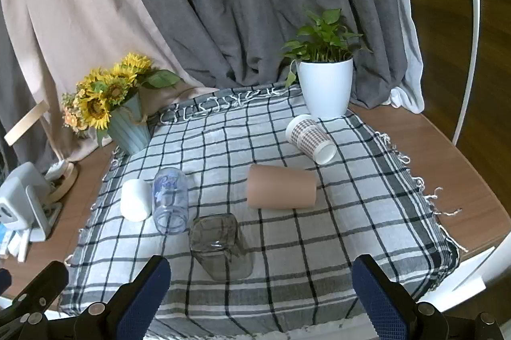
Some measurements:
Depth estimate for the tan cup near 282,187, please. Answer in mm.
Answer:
That's 371 mm.
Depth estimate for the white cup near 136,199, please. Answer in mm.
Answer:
That's 422 mm.
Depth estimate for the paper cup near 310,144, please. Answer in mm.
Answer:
That's 450 mm.
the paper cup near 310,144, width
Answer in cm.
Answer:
About 6.6 cm.
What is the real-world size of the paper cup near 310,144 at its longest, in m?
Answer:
0.110 m, roughly.
